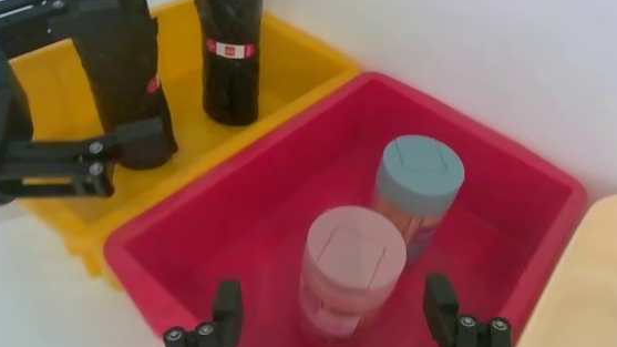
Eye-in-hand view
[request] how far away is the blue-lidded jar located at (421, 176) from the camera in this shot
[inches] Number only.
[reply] 9.7
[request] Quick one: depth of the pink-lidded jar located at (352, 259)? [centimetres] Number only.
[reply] 20.3
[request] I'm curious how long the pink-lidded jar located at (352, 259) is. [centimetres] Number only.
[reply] 7.0
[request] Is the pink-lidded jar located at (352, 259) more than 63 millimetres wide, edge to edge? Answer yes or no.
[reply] no
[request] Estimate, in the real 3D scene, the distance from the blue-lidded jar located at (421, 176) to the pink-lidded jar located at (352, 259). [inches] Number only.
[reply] 2.9
